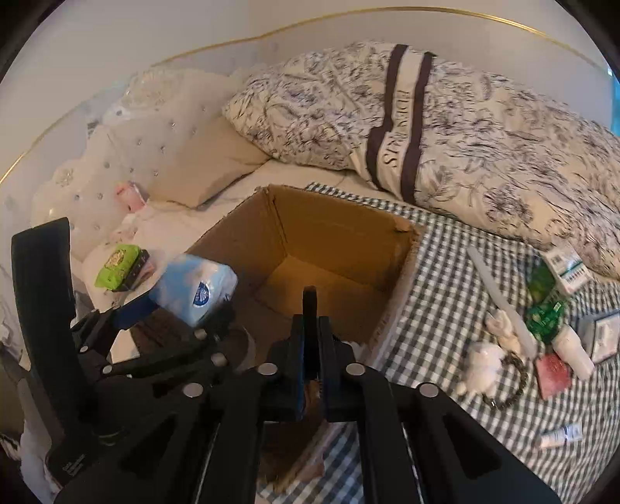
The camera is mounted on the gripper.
pixel (x=316, y=206)/pixel (x=423, y=168) farther from lens: pixel (x=423, y=168)
proximity winner pixel (x=341, y=143) vs pixel (x=440, y=234): pixel (x=440, y=234)
pixel (x=137, y=183) distance to camera (centimetres): 77.9
distance from pixel (x=111, y=292) to pixel (x=423, y=168) (centimetres): 76.5
